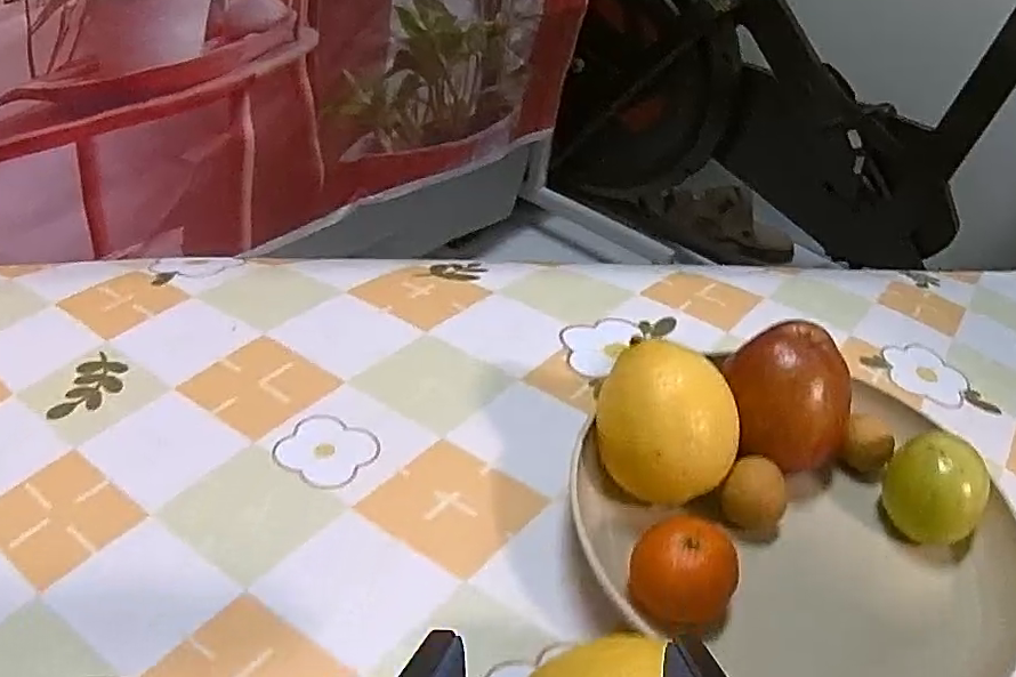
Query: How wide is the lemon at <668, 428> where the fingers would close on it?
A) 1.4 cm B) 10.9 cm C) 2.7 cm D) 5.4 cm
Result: D
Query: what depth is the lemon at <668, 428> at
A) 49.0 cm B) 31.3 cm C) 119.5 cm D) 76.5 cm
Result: B
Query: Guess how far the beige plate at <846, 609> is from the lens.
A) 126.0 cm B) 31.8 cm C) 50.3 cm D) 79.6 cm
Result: B
